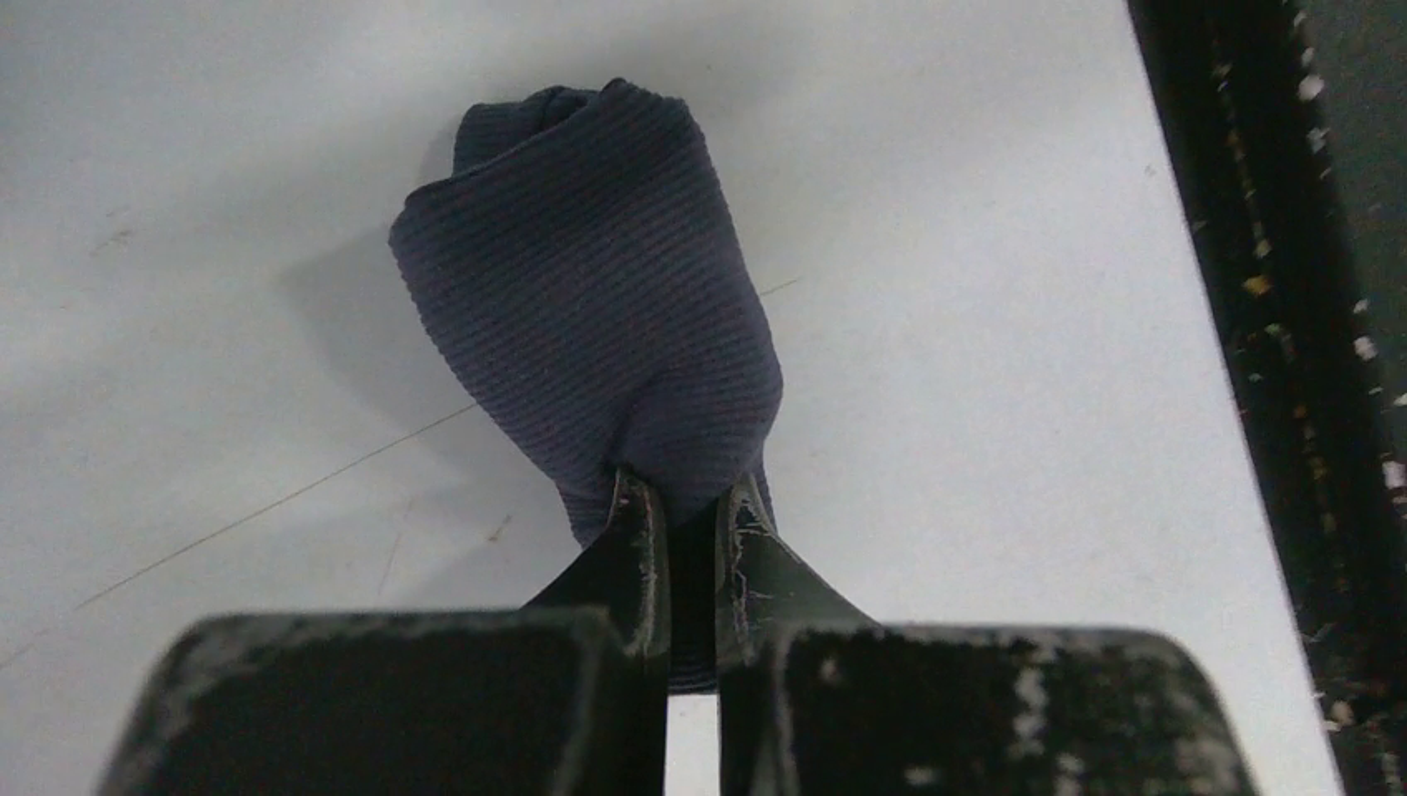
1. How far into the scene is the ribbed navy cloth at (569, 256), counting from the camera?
4.9 in.
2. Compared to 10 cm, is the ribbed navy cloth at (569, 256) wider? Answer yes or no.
No.
